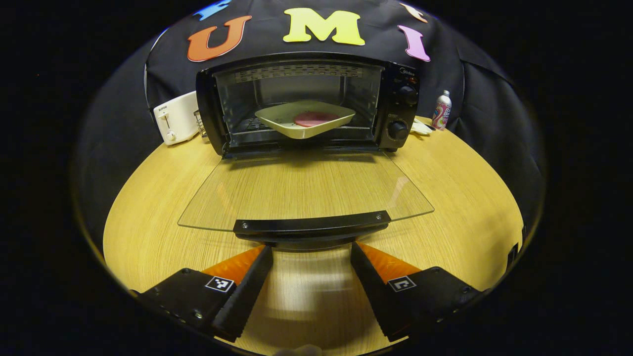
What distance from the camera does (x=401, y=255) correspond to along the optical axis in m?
0.129

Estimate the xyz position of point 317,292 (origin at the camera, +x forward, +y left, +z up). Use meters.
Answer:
(0.106, -0.002, -0.110)

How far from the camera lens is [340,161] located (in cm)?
24.7

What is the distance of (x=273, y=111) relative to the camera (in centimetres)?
25.5

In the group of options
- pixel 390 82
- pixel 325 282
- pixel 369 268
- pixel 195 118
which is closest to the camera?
pixel 369 268

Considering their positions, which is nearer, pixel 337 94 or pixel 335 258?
pixel 335 258

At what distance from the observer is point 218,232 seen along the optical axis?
0.489 ft

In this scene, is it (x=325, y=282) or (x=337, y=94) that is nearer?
(x=325, y=282)

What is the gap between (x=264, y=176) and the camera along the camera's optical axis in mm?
220

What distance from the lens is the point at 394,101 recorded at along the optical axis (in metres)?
0.180

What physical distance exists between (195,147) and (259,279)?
39.2 cm

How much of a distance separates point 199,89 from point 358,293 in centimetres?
33.6

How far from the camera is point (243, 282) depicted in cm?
7.2

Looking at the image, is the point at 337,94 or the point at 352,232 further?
the point at 337,94

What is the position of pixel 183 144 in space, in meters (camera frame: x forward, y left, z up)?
(0.325, 0.382, 0.120)

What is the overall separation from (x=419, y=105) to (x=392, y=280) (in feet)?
2.856

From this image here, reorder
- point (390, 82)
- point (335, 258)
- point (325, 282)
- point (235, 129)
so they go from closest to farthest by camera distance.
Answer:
1. point (325, 282)
2. point (335, 258)
3. point (390, 82)
4. point (235, 129)

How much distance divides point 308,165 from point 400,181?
14.2 cm

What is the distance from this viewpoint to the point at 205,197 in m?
0.188

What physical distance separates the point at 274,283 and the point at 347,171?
7.38 inches

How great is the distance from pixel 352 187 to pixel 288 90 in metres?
0.329

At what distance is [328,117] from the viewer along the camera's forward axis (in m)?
0.238

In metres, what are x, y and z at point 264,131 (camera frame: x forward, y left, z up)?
(0.227, 0.080, 0.090)
